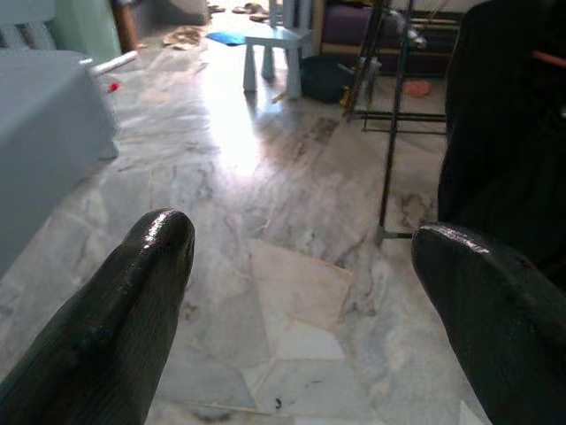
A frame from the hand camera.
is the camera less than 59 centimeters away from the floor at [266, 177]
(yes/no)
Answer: No
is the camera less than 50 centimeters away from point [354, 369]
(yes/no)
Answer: No
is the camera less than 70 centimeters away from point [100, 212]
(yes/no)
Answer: No
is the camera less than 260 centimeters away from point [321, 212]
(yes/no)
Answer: Yes
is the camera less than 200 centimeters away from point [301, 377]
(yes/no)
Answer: Yes
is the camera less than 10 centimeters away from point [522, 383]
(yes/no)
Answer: Yes
